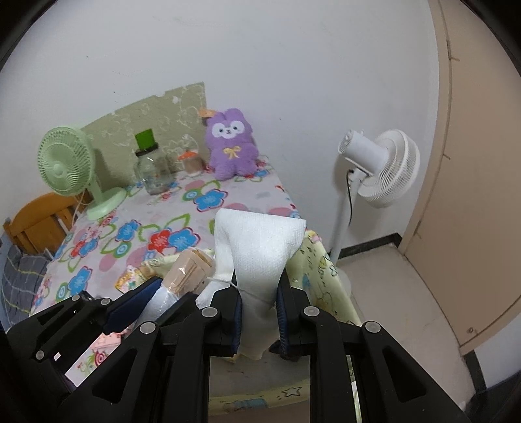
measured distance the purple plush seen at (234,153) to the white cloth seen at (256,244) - 448 millimetres.
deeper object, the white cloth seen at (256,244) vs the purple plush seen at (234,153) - The purple plush.
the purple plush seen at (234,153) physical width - 124 millimetres.
